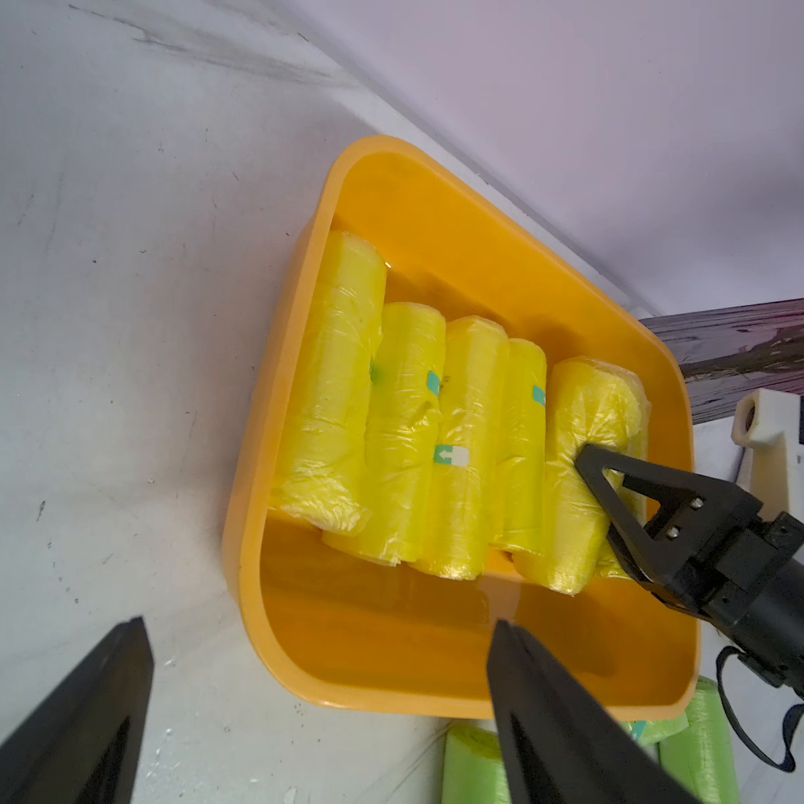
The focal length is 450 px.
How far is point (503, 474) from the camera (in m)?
0.273
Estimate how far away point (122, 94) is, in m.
0.231
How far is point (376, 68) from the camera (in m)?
0.349
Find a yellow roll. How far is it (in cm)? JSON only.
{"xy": [318, 484], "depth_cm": 19.3}
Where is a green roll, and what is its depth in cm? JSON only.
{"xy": [693, 752], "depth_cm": 36.6}
